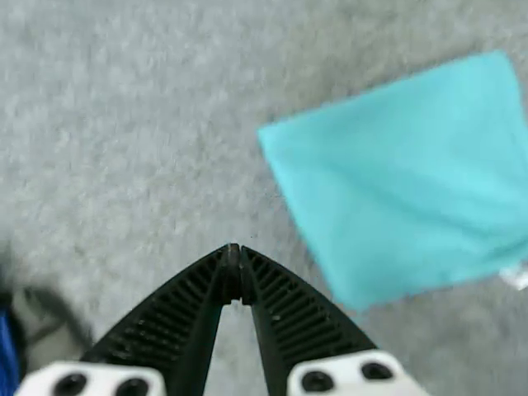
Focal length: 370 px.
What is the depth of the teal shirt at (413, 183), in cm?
24.6
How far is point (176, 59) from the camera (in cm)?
27.6
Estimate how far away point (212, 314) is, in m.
0.11
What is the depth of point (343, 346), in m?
0.09
